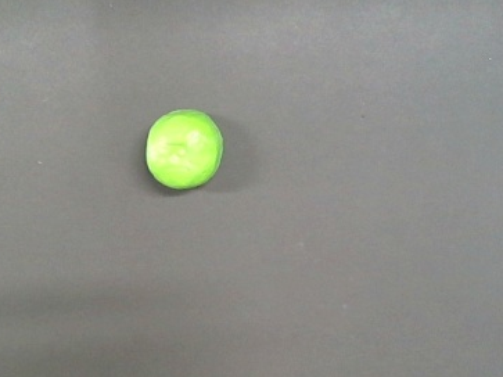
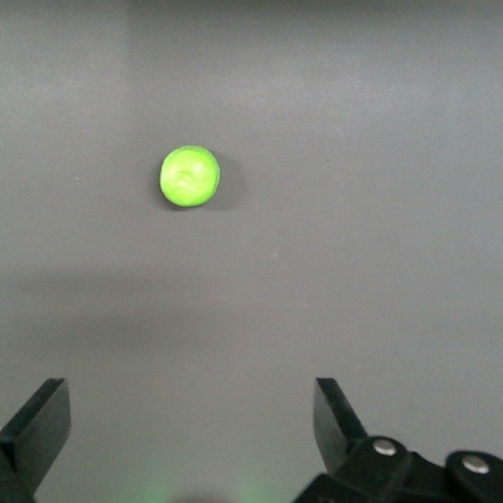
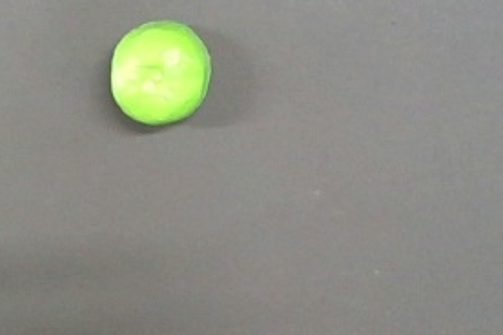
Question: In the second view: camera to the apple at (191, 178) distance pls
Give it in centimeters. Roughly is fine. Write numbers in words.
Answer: Forty-eight centimetres

